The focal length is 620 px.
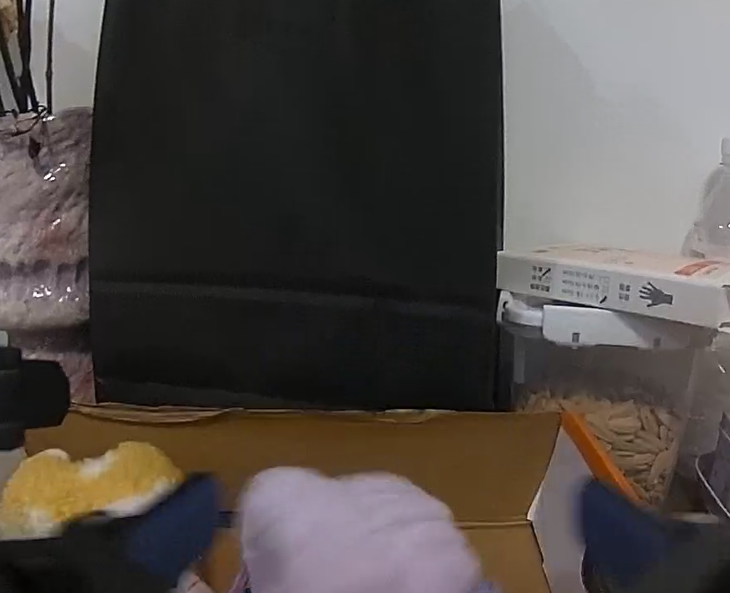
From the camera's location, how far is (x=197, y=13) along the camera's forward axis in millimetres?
322

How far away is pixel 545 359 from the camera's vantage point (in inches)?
12.42

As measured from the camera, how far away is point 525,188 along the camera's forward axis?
0.398 metres

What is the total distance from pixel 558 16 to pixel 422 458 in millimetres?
294

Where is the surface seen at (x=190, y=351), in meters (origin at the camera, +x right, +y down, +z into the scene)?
(-0.103, 0.031, 0.354)

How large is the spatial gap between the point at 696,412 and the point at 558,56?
9.57 inches

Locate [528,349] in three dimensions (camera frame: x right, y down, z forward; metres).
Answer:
(0.085, 0.027, 0.316)

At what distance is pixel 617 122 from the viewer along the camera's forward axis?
0.373 m

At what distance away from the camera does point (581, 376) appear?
0.312 metres

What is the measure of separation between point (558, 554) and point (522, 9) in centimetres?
33.3

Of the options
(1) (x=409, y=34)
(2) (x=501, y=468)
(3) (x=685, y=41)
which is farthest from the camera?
(3) (x=685, y=41)

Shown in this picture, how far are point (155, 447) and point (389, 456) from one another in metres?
0.120

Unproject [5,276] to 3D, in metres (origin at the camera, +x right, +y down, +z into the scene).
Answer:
(-0.243, -0.017, 0.368)

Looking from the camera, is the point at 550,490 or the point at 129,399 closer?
the point at 550,490

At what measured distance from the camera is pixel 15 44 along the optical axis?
0.384m

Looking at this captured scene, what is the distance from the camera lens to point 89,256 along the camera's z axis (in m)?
0.365

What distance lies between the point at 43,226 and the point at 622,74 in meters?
0.389

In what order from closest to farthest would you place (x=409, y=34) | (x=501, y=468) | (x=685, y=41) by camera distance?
(x=409, y=34)
(x=501, y=468)
(x=685, y=41)

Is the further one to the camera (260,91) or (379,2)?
(260,91)

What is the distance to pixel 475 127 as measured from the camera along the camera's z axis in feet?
0.924

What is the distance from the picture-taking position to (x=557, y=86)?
0.379 metres

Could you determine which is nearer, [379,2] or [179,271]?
[379,2]

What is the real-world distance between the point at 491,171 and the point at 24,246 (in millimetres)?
292
